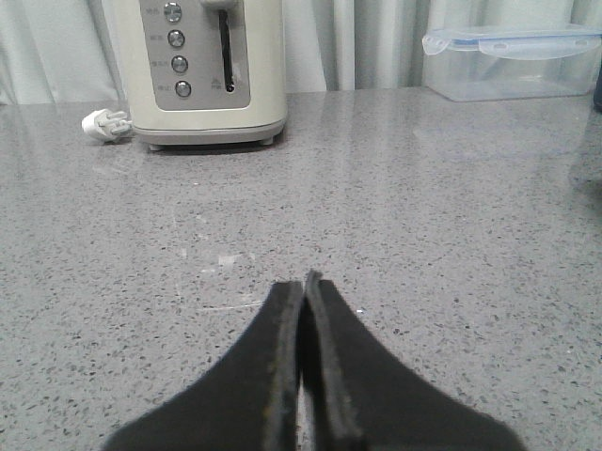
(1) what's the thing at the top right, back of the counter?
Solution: It's a clear plastic container with a blue-edged lid.
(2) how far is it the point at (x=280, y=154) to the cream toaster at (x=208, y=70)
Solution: 10 centimetres
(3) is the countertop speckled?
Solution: yes, it's speckled
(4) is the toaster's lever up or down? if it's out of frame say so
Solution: can't tell, top is out of frame
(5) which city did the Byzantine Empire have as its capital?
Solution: Its capital was Constantinople, now Istanbul.
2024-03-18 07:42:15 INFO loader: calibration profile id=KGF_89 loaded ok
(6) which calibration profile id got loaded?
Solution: KGF_89
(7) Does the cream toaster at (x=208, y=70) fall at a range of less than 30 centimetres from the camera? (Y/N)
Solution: N
